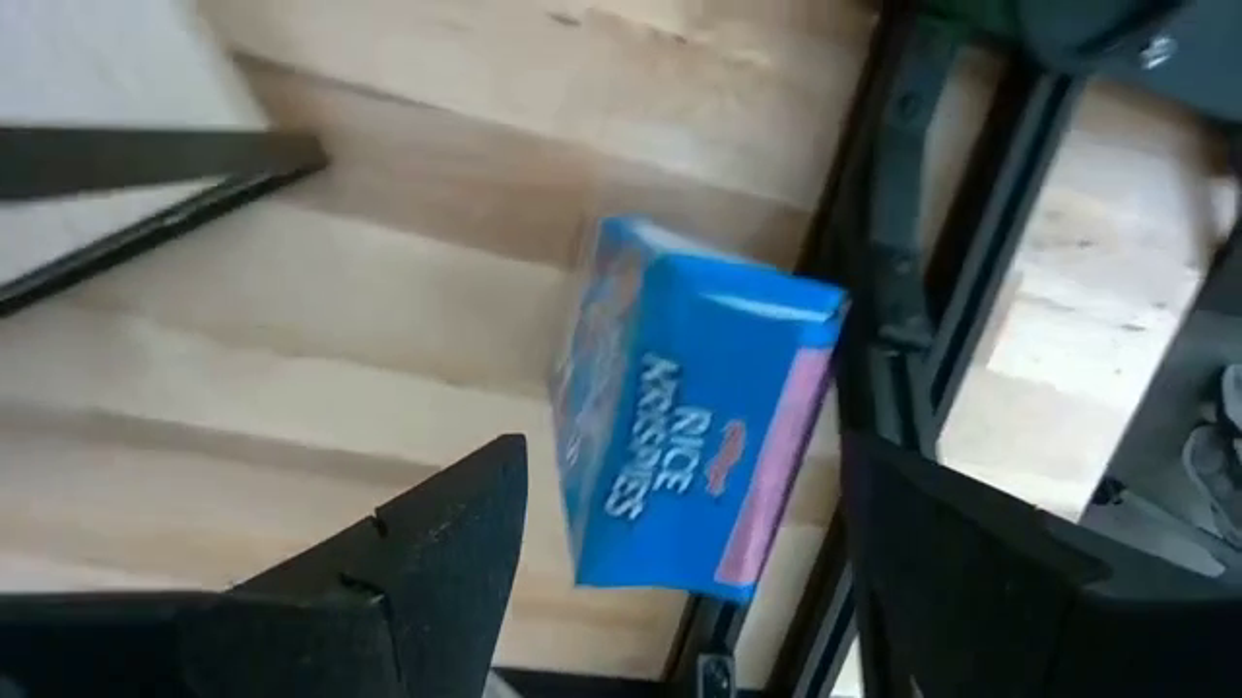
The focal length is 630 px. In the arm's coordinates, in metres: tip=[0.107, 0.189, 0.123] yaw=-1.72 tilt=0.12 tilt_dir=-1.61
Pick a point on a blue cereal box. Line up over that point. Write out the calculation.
Blue cereal box: at (691, 437)
Where the gripper would land: (682, 425)
Gap right in the picture ≈ 0.002 m
Gap up in the picture ≈ -0.003 m
Picture right, in the arm's axes = (cos(yaw), sin(yaw)) = (cos(-1.72), sin(-1.72)) = (-0.149, -0.989)
Picture up, in the arm's axes = (-sin(yaw), cos(yaw)) = (0.989, -0.149)
Move = gap right × picture right + gap up × picture up = 0.002 × (-0.149, -0.989) + (-0.003) × (0.989, -0.149) = (-0.003, -0.002) m
New position = tip + move = (0.107, 0.189) + (-0.003, -0.002) = (0.104, 0.187) m
Length of the move = √((-0.003)² + (-0.002)²) = 0.004 m
Lined up to begin with (within 0.02 m)? 0.004 < 0.02, so yes
